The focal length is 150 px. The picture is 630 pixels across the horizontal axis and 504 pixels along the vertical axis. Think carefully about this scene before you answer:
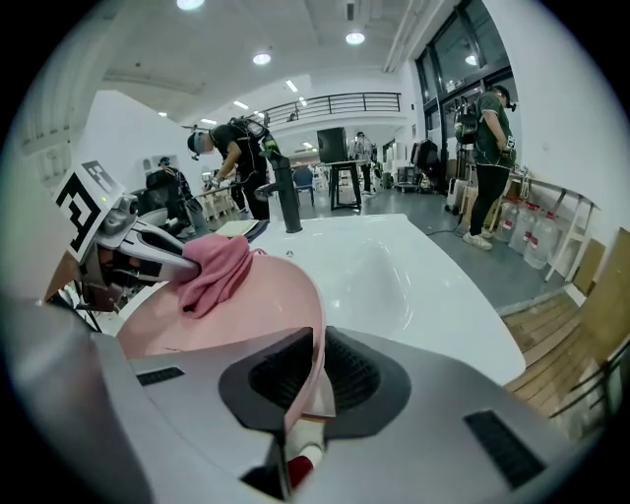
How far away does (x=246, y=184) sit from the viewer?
1290 millimetres

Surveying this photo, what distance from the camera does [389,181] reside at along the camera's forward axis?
4.385 metres

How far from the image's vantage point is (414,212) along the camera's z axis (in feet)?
6.908

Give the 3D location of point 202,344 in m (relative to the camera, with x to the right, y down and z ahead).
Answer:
(-0.145, 0.112, 0.139)

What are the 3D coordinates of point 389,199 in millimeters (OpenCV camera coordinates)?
(1545, -1204, 3000)

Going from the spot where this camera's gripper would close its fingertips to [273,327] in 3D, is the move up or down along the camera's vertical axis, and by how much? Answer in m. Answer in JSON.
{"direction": "down", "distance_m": 0.027}

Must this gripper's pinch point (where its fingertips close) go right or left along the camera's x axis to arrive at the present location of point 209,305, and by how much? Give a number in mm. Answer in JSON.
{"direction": "left", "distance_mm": 138}

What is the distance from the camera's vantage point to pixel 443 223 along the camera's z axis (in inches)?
63.40

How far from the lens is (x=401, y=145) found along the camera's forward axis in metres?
4.119

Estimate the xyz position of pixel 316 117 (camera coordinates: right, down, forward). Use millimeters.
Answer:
(-93, -4614, 3996)

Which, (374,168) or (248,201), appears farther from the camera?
(374,168)

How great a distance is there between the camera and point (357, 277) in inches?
8.59

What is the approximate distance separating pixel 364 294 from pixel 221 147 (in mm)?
1643

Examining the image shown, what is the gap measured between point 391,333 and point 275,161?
37.1cm

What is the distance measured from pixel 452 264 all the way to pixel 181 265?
14.92 inches

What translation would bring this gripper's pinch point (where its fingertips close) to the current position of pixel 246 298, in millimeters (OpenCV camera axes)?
(-83, 3, 63)

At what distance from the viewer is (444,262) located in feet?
0.653

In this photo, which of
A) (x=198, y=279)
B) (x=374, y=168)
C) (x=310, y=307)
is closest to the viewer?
(x=310, y=307)

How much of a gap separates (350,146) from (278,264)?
2.582 metres

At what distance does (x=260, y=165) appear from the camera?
125.7 cm

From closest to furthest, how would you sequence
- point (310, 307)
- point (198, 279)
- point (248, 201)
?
point (310, 307) < point (198, 279) < point (248, 201)

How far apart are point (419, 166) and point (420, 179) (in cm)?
34.5

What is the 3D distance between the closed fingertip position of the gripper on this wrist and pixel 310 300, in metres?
0.032

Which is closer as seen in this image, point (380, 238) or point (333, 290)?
point (333, 290)

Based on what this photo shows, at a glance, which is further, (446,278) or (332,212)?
(332,212)

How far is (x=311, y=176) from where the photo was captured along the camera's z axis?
287.0 centimetres

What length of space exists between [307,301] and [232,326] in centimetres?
10.1
